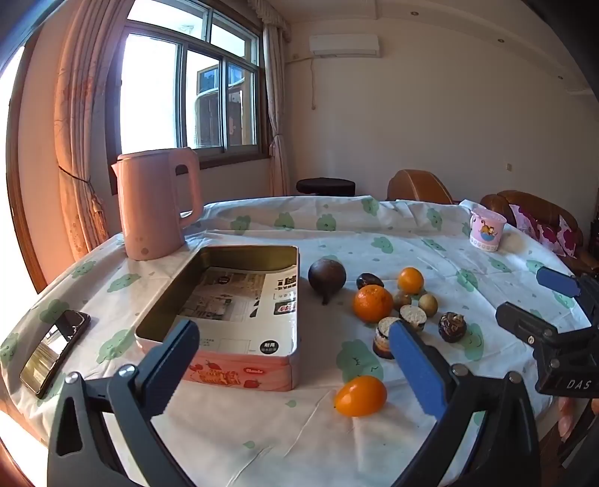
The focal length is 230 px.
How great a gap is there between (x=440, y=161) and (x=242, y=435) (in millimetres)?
2849

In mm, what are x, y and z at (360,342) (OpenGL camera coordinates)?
(70, -90, -220)

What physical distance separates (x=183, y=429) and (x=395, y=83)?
2.940 meters

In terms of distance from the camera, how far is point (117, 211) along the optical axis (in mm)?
885

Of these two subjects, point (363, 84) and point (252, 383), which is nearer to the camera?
point (252, 383)

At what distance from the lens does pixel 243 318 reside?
0.841 ft

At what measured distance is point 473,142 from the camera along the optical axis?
1785mm

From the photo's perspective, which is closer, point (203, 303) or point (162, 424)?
point (162, 424)

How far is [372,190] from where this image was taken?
249.0 cm

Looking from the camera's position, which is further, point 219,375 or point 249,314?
point 249,314

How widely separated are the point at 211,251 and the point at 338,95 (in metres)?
2.616

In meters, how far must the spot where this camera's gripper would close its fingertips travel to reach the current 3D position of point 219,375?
0.096

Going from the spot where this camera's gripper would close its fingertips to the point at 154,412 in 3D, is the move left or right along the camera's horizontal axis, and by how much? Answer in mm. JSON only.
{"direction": "left", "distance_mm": 49}

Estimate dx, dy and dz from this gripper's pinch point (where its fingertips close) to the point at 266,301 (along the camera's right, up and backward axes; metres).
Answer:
(-0.033, -0.023, -0.155)

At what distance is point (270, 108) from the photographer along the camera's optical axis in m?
2.030

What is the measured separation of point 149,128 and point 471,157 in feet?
10.133

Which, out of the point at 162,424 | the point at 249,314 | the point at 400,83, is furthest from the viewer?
the point at 400,83

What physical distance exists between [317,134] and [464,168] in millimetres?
1809

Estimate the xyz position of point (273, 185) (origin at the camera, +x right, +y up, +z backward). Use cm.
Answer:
(-21.8, 78.8, -245.4)

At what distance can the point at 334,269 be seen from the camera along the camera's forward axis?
281mm

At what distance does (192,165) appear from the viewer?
403 mm

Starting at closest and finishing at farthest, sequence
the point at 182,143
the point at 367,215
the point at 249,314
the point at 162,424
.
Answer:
the point at 162,424 < the point at 249,314 < the point at 367,215 < the point at 182,143

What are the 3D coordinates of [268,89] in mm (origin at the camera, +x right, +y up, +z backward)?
(-255, 1732, -1909)

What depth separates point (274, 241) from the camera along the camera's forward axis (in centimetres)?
45.0

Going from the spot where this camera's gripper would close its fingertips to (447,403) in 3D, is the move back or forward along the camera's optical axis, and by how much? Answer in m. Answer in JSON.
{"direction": "back", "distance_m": 0.081}

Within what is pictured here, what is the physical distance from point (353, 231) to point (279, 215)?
6.60 inches

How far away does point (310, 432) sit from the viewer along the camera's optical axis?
13.6 cm
